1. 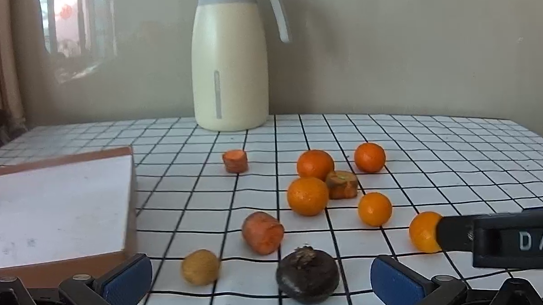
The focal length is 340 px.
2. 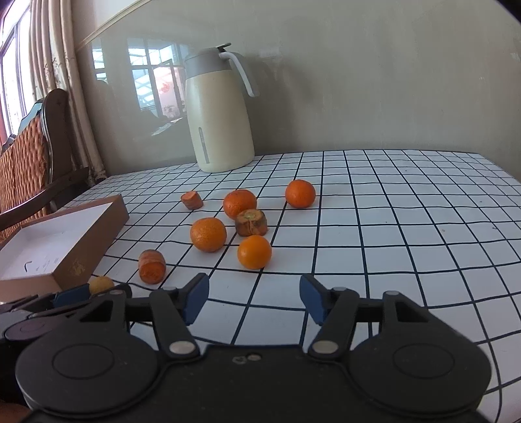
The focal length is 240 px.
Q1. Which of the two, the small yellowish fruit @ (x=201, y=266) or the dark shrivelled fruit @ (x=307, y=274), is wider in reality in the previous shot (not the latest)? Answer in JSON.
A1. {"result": "dark shrivelled fruit"}

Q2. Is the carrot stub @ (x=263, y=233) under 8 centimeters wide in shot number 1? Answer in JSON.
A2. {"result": true}

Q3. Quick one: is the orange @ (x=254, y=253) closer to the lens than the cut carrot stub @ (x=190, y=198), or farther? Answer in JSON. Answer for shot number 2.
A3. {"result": "closer"}

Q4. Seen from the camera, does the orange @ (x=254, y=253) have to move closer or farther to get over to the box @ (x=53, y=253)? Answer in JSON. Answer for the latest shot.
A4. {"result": "farther"}

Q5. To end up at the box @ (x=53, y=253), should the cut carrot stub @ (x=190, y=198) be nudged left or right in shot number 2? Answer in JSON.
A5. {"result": "left"}

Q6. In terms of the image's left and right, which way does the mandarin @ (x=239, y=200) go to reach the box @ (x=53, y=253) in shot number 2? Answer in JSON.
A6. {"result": "left"}

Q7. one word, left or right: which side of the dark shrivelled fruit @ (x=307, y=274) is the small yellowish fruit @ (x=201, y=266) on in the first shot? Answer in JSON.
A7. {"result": "left"}

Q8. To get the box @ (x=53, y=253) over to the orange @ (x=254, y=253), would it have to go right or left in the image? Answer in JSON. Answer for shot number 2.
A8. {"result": "right"}

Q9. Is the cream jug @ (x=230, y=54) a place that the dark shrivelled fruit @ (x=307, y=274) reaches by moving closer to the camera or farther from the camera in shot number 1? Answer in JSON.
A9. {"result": "farther"}

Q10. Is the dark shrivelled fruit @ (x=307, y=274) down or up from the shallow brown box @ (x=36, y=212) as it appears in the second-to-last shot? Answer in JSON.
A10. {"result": "down"}

